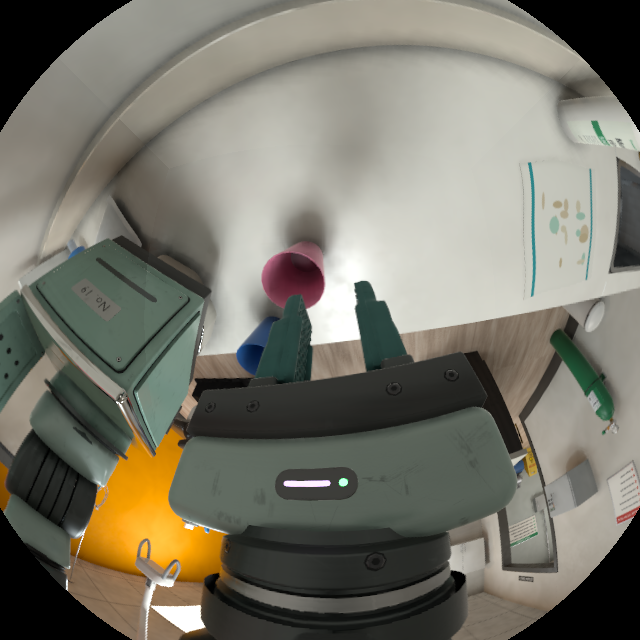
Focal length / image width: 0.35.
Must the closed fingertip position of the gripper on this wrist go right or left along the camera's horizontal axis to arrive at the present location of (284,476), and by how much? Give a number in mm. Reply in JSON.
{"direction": "left", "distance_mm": 16}

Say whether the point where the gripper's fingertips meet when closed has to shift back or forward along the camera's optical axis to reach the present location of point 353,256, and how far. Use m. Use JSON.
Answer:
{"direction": "forward", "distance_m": 0.123}

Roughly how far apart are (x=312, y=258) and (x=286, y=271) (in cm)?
7.6

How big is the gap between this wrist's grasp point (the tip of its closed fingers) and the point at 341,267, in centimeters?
14.8

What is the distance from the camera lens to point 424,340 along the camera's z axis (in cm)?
138.0

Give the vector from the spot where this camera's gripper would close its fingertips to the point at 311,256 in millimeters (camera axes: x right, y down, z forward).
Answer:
(-16, -51, 56)

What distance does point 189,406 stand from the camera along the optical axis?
243.0 centimetres

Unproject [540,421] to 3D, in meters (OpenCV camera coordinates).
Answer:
(2.382, 1.097, 1.382)

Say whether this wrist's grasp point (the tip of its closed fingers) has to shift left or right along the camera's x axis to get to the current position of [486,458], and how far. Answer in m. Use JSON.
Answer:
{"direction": "right", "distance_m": 0.029}

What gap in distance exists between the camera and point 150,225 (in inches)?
10.76

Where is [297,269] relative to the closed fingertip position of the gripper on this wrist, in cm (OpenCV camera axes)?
(-3.8, -5.8, 14.1)

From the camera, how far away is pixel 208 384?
6.294 ft

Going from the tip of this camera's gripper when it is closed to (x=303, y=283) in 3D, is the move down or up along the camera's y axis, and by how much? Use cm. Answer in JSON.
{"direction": "up", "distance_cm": 3.5}

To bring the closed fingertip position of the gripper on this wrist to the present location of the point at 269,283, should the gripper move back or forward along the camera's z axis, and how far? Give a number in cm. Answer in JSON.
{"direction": "forward", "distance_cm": 8.4}

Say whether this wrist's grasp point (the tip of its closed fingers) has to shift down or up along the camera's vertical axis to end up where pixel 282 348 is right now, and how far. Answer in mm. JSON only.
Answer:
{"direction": "down", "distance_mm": 23}

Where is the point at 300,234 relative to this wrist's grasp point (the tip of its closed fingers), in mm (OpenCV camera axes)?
(-33, -98, 115)

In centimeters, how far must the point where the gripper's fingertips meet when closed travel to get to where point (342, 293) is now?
16.0

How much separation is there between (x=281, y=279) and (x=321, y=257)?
0.054 metres

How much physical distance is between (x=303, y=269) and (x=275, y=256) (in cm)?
8.4

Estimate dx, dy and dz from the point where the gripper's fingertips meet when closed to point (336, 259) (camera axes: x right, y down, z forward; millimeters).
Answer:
(13, -68, 129)
